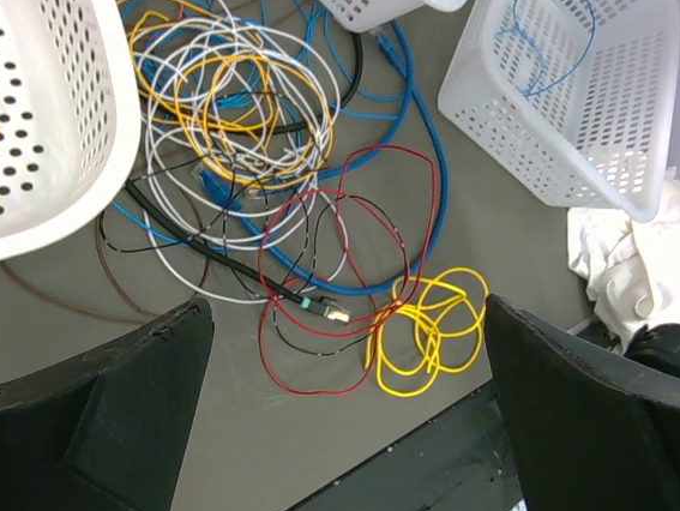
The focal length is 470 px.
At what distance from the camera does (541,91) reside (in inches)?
22.03

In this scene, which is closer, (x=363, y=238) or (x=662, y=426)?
(x=662, y=426)

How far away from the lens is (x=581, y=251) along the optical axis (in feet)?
1.812

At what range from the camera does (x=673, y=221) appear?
575 millimetres

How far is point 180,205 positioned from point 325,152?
0.126 metres

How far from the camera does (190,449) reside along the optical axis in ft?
1.010

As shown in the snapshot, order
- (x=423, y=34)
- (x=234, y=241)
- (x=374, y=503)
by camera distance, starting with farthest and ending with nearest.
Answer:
1. (x=423, y=34)
2. (x=374, y=503)
3. (x=234, y=241)

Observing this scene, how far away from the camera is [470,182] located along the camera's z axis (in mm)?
480

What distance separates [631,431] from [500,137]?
41.1 centimetres

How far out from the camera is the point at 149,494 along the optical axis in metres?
0.104

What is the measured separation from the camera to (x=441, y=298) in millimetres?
436

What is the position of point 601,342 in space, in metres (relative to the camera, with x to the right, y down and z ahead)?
(0.306, 0.102, 0.544)

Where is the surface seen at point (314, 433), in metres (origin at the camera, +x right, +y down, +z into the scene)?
(-0.019, 0.134, 0.354)

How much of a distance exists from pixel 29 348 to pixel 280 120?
23.2 cm

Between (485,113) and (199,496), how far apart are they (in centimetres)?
37.8

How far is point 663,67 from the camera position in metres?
0.534

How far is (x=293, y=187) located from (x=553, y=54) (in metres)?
0.432

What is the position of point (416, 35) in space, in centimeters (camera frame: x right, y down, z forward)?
(7.8, -22.4, 47.0)

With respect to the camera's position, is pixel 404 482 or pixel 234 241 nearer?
pixel 234 241

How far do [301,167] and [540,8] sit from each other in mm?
439

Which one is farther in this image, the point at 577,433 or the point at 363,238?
the point at 363,238

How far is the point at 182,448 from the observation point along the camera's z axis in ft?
0.413

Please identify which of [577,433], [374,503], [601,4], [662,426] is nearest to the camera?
[662,426]
